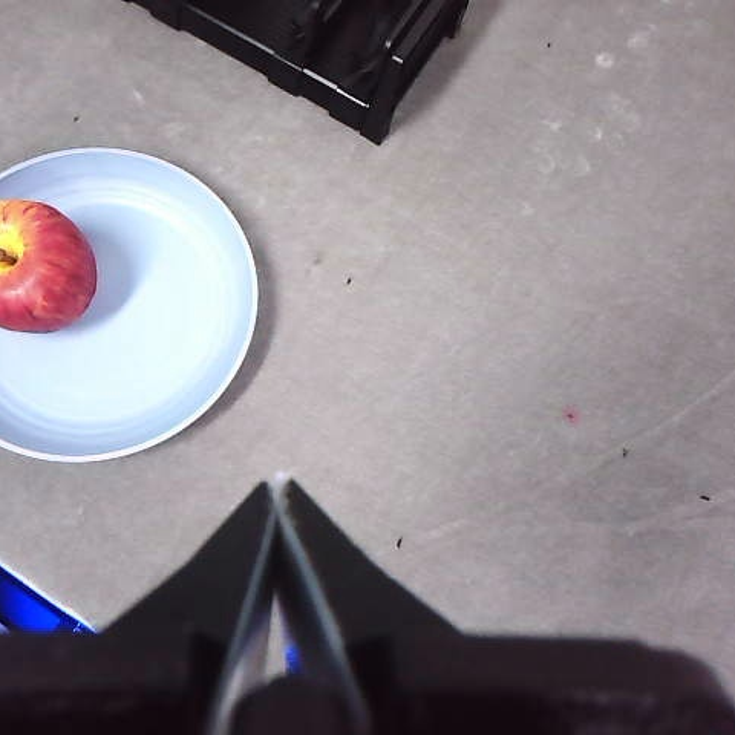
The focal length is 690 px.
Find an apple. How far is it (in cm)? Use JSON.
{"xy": [23, 264], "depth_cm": 36.1}
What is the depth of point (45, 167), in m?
0.419
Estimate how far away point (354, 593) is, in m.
0.087
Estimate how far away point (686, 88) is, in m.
0.495
